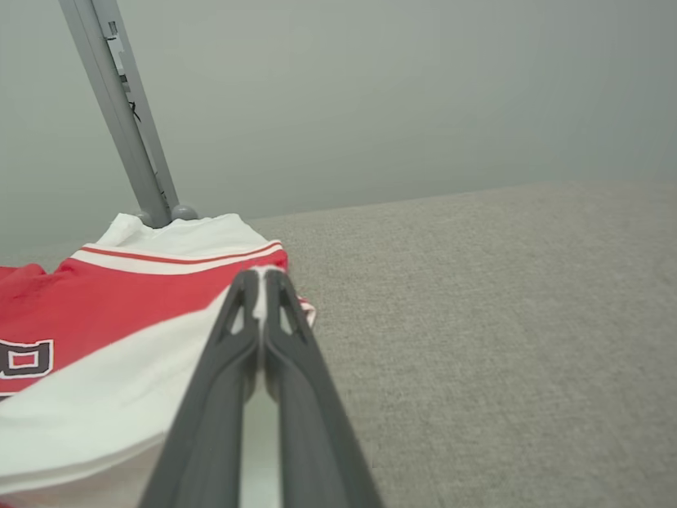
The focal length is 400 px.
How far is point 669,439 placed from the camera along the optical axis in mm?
164

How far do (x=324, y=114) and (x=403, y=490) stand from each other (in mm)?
484

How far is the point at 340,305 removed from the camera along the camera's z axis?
22.4 cm

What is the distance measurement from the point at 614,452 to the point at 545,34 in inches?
20.13

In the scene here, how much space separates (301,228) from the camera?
31.2 centimetres

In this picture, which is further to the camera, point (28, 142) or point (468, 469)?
point (28, 142)

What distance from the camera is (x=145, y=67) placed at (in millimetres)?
480

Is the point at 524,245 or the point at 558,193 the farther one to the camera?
the point at 558,193

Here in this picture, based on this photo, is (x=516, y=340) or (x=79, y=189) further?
(x=79, y=189)

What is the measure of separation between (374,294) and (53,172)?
545 millimetres

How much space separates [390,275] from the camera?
247mm

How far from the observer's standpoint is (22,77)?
45.2 cm

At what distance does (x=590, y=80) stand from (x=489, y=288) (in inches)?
18.21

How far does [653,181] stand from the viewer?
355mm

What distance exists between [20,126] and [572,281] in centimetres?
64.1

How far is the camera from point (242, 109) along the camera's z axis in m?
0.527

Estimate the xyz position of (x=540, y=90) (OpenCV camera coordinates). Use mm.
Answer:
(253, -208, 557)

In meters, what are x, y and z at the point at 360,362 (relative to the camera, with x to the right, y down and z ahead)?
(0.010, 0.051, 0.191)

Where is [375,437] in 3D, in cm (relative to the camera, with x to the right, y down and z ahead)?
(1.4, 7.3, 16.1)

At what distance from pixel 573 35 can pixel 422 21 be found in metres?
0.182

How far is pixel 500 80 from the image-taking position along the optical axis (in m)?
0.544

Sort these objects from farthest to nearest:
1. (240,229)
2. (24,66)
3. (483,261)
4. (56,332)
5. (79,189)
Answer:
(79,189) > (24,66) > (240,229) > (483,261) > (56,332)

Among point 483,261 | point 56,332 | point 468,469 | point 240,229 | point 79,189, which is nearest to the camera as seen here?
point 468,469
